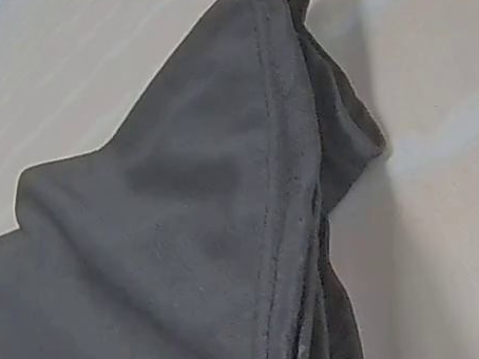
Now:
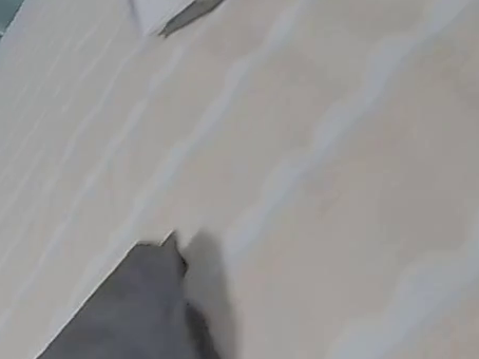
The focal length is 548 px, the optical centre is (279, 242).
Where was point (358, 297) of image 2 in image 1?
out of view
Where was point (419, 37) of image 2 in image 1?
out of view
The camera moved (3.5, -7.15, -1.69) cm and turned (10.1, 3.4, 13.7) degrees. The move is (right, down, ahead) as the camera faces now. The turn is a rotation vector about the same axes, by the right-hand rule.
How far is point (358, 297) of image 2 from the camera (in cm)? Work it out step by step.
In image 1: out of view, so can't triangulate
Depth ≈ 16.3 cm
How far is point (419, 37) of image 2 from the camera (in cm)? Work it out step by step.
In image 1: out of view, so can't triangulate
Depth ≈ 17.6 cm
